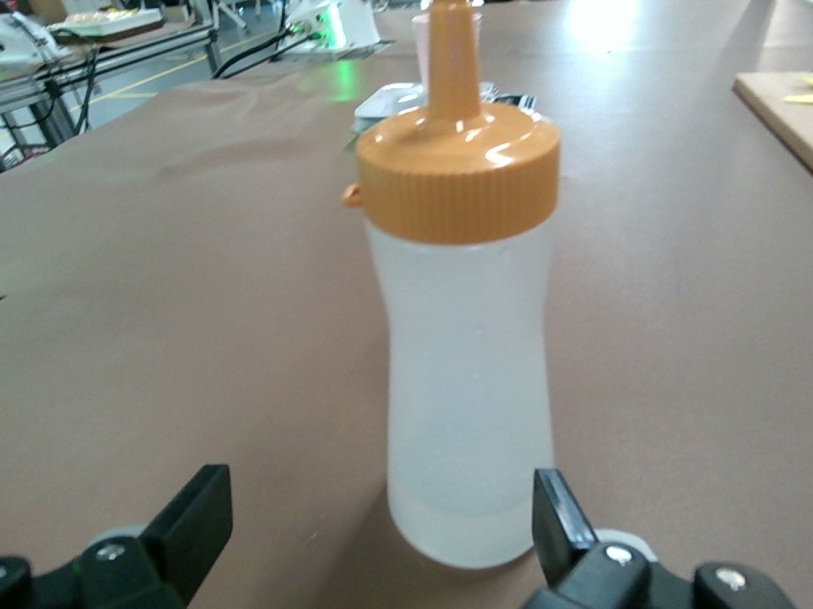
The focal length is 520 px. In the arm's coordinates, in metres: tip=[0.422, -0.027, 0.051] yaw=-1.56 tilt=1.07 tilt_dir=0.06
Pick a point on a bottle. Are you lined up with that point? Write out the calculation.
Bottle: at (464, 355)
Spot straight below the gripper: (407, 570)
Gap right in the picture ≈ 0.027 m
Gap up in the picture ≈ 0.008 m
Picture right, in the arm's axes = (cos(yaw), sin(yaw)) = (cos(-1.56), sin(-1.56)) = (0.011, -1.000)
Picture up, in the arm's axes = (-sin(yaw), cos(yaw)) = (1.000, 0.011)
Move = gap right * picture right + gap up * picture up = 0.027 * (0.011, -1.000) + 0.008 * (1.000, 0.011) = (0.008, -0.027) m
Goal = tip + move = (0.422, -0.027) + (0.008, -0.027) = (0.430, -0.054) m
Length of the move = sqrt(0.008^2 + (-0.027)^2) = 0.028 m
Lined up (within 0.02 m)? 0.028 >= 0.02, so no
